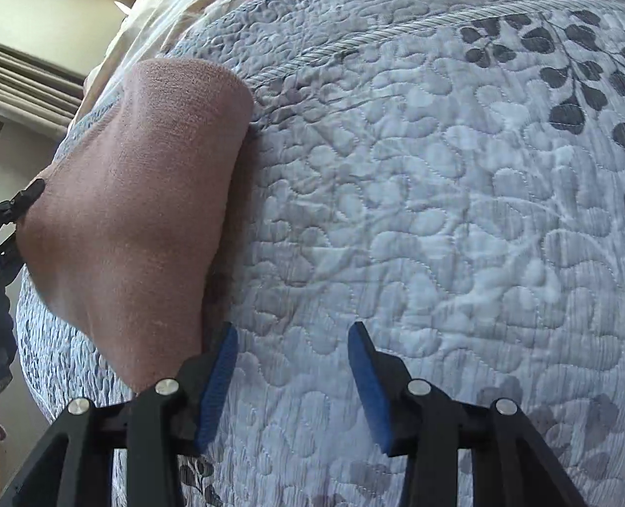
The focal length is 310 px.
### Could you figure out which of point (523, 255) and point (354, 5) is farther away?
A: point (523, 255) B: point (354, 5)
B

### Could you figure out which of point (358, 347) and point (509, 473) is farther away?
A: point (358, 347) B: point (509, 473)
A

### Could you figure out which of point (381, 225) and point (256, 199) is farther away?
A: point (381, 225) B: point (256, 199)
B

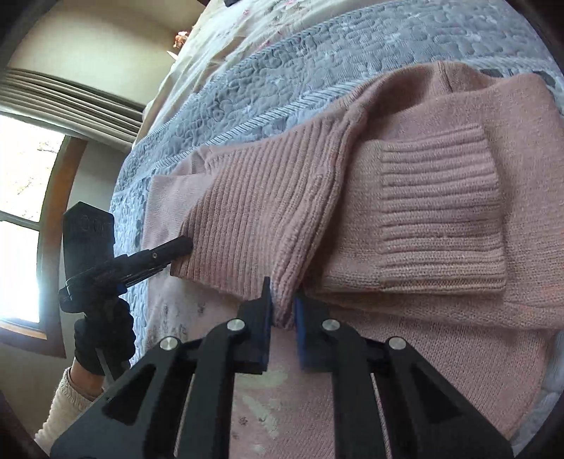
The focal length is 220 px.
### Could you figure out which of point (144, 149) and point (114, 318) is farther away?
A: point (144, 149) B: point (114, 318)
A

### Could you figure out which of point (342, 99) and point (222, 233) is farther away?
A: point (342, 99) B: point (222, 233)
B

### Could you figure out which of point (267, 94) and point (163, 191) is farther away?
A: point (163, 191) B: point (267, 94)
A

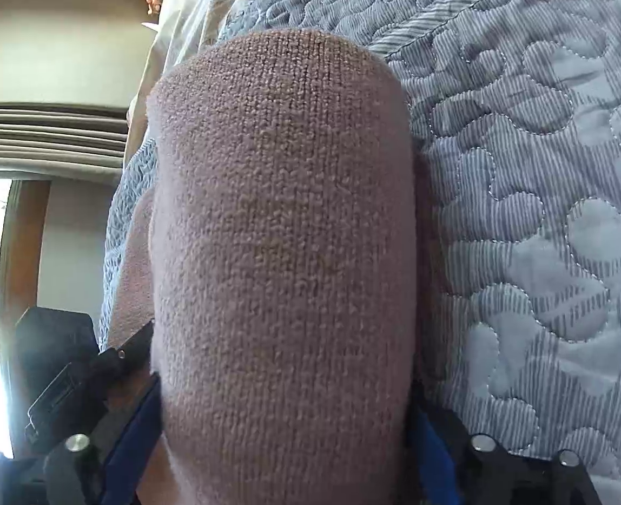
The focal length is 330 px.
### Could you figure out which of point (332, 105) and point (433, 486) is farther away?
A: point (433, 486) B: point (332, 105)
B

### Could you figure out which of point (128, 95) and point (183, 345) is farther away?
A: point (128, 95) B: point (183, 345)
A

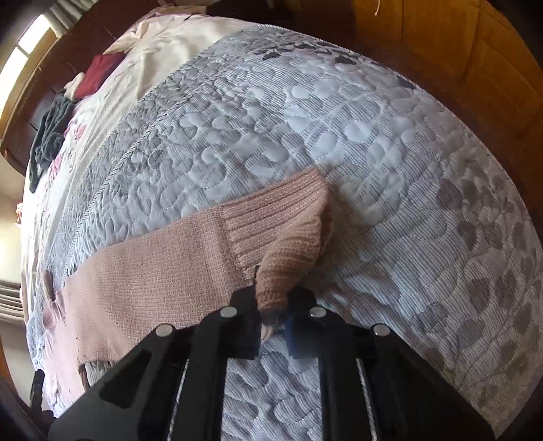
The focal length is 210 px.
### Could you figure out which of point (249, 270) and point (123, 133) is farther away?
A: point (249, 270) B: point (123, 133)
B

### Could you figure out which of point (135, 108) and point (301, 240) is farther away?
A: point (135, 108) B: point (301, 240)
A

